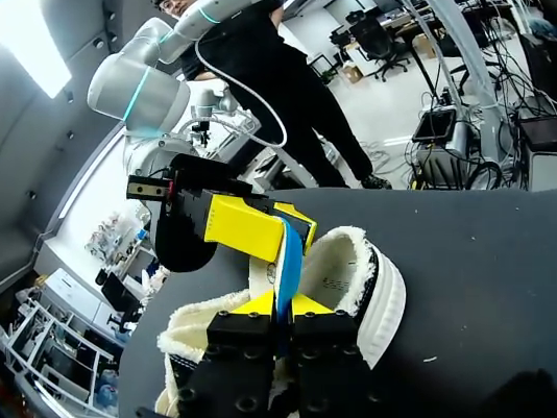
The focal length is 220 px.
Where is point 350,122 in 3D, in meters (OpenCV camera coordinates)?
(0.864, -1.045, 2.407)

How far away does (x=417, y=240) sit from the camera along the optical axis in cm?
14.5

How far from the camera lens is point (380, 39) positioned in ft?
7.390

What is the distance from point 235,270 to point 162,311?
28.1 centimetres

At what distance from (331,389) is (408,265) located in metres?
0.120

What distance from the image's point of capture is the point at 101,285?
2507 millimetres

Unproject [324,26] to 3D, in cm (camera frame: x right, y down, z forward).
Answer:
(119.0, -486.2, 426.5)

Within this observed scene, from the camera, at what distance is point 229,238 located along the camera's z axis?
117mm

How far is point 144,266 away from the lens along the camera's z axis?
151.30 inches

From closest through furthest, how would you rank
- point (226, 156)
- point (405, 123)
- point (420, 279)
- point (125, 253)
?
point (420, 279), point (226, 156), point (405, 123), point (125, 253)

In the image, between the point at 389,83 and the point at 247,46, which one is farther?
the point at 389,83

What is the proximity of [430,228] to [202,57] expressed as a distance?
103.9cm

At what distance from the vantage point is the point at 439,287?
0.356 ft

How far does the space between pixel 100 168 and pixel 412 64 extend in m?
5.949

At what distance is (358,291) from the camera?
0.339ft

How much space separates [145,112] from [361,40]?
343.5cm

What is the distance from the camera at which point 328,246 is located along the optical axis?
0.145 meters

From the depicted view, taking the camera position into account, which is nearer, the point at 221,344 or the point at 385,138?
the point at 221,344

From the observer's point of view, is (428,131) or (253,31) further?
(428,131)

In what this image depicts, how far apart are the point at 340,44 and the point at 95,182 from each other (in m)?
6.347

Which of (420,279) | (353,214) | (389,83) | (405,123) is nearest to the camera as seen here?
(420,279)

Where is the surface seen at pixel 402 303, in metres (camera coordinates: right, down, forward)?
(0.071, 0.054, 0.103)

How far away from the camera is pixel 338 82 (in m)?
4.230
